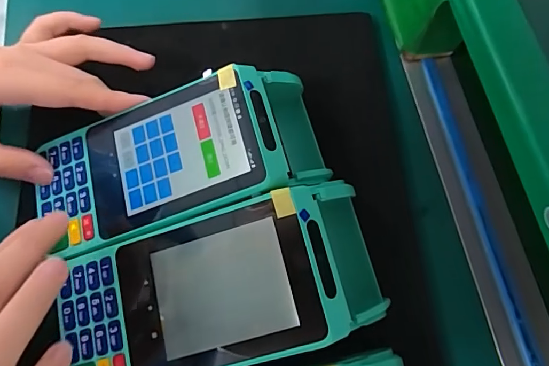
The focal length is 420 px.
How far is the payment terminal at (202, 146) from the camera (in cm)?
25.4
